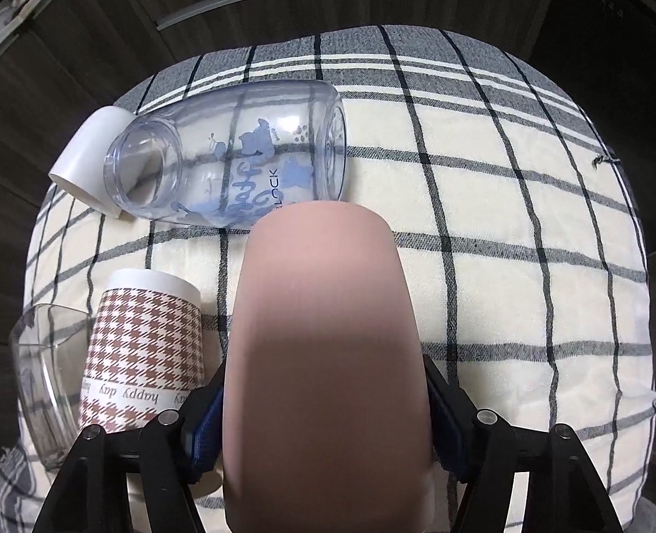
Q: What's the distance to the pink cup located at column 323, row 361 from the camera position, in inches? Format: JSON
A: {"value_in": 2.8}
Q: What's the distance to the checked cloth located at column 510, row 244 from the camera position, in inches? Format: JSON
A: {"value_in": 5.2}
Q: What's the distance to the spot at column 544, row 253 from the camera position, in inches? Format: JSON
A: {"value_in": 5.1}
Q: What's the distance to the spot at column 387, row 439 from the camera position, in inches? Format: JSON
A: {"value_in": 2.5}
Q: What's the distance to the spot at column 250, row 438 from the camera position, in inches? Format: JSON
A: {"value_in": 2.5}
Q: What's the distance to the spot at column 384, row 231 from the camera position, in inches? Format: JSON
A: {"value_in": 3.8}
